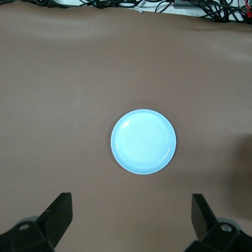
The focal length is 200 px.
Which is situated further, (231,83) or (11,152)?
(11,152)

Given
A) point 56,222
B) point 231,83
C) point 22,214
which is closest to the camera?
point 56,222

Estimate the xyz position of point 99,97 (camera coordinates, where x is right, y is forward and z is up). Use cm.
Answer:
(-7.5, 61.0, 8.3)

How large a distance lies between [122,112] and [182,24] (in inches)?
12.53

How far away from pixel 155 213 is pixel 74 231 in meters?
0.242

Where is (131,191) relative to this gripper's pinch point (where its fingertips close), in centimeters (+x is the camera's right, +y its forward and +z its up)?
(1.2, 43.3, -12.8)

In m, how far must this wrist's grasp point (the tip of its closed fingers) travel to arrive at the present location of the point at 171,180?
0.456

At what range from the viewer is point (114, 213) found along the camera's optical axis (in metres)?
0.599

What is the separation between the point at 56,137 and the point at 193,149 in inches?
16.01

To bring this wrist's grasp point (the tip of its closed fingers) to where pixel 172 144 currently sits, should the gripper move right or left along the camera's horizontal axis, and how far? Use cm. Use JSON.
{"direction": "right", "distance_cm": 13.0}

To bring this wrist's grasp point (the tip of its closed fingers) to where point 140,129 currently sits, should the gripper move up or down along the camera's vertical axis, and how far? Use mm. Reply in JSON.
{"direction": "up", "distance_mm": 54}

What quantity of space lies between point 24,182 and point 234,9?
2.634ft

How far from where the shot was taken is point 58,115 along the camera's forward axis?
2.026 ft

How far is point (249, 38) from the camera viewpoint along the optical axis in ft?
1.904

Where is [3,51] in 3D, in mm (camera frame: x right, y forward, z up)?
(-360, 633, 219)

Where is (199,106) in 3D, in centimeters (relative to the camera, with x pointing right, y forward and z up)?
(21.7, 58.8, 5.9)

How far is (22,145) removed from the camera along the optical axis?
624mm

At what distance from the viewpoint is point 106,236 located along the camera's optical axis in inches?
23.62

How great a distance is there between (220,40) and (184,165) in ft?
1.283

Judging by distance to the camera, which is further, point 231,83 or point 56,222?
point 231,83

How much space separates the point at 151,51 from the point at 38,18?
350 millimetres

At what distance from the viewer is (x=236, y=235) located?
0.307 feet

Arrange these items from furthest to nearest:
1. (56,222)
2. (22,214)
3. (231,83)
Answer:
(22,214)
(231,83)
(56,222)

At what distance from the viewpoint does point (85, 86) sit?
0.614 meters

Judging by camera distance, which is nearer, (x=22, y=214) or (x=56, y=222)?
(x=56, y=222)

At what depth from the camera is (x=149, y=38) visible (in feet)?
1.979

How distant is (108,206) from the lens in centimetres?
60.1
